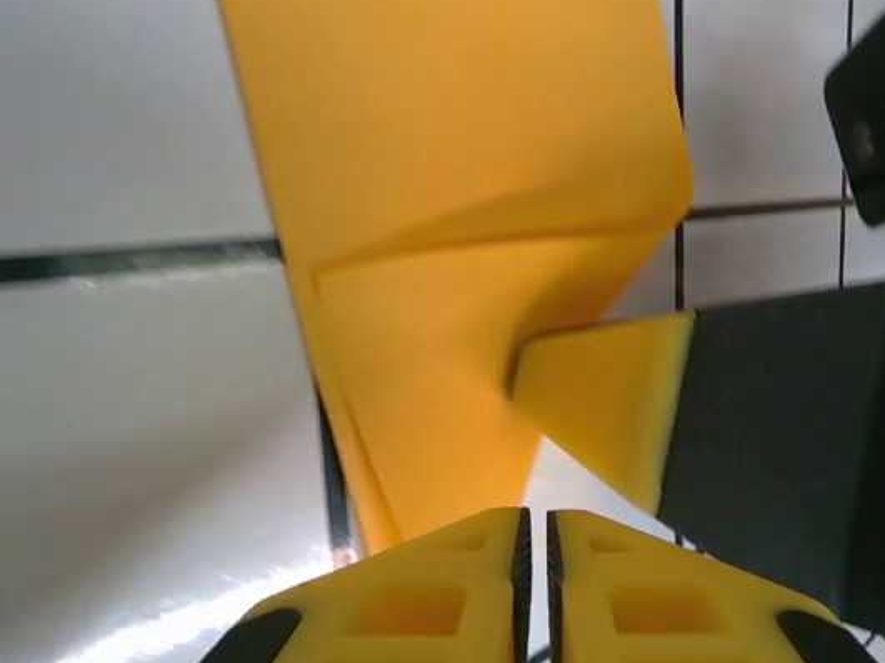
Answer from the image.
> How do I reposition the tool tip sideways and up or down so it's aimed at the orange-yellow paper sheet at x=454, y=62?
Just 16 mm to the left and 57 mm up.
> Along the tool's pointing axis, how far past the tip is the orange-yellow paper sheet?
The orange-yellow paper sheet: 61 mm.
